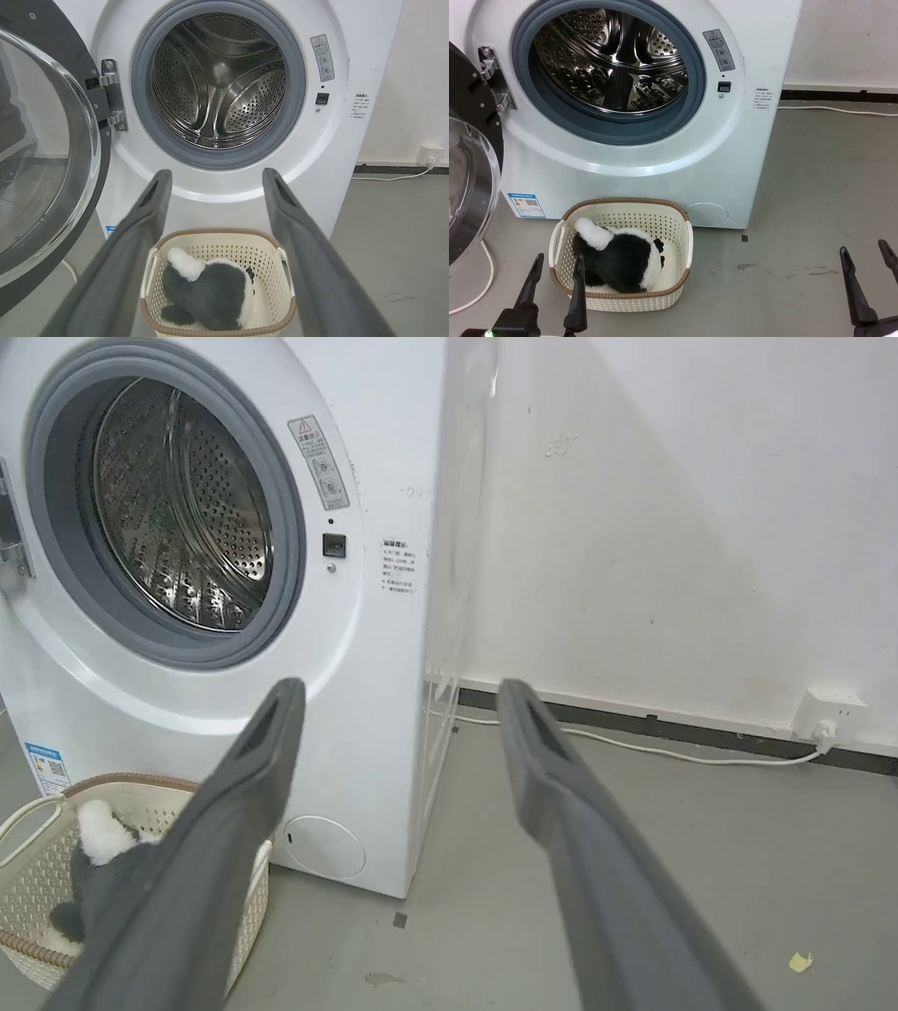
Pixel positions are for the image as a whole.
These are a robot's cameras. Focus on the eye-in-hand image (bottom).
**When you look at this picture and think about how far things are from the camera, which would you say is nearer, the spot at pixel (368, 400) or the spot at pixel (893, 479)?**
The spot at pixel (368, 400).

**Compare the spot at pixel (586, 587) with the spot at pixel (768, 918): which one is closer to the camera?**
The spot at pixel (768, 918).

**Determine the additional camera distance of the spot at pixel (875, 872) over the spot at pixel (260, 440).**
About 39 centimetres.

